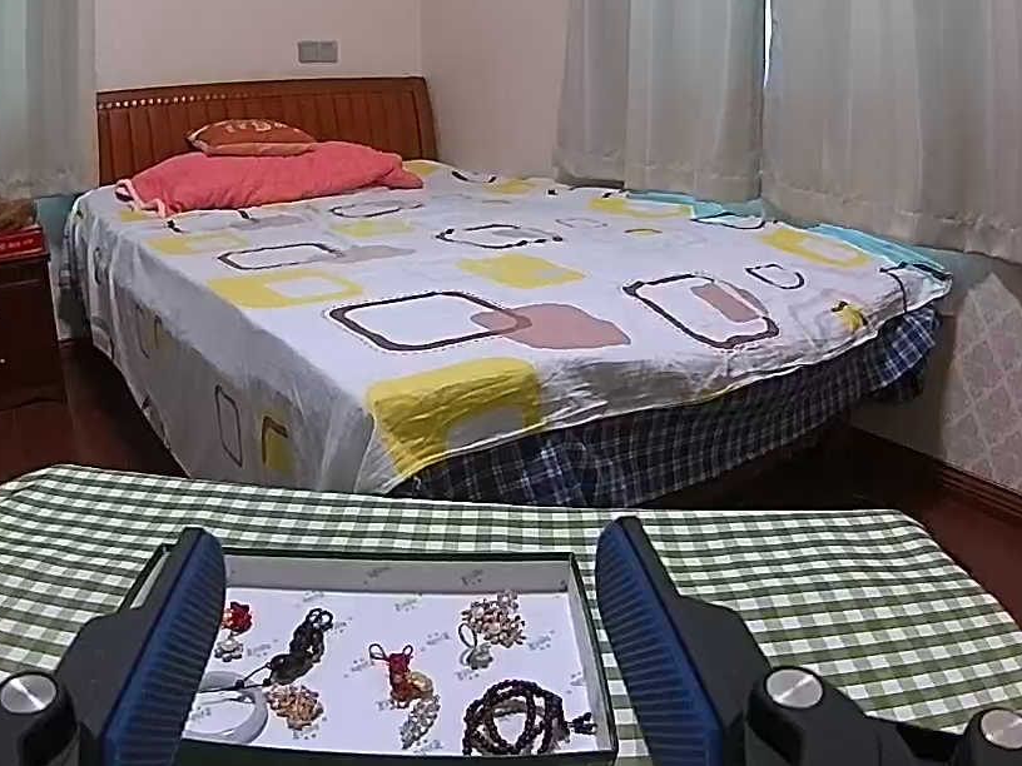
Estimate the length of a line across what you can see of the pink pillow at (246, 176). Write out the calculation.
Physical span ≈ 94.3 cm
Endpoints: (118, 188), (401, 163)
Span in the image = √((401 − 118)² + (188 − 163)²) = 284 px
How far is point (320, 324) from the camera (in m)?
1.01
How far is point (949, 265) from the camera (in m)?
1.45
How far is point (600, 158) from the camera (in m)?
2.27
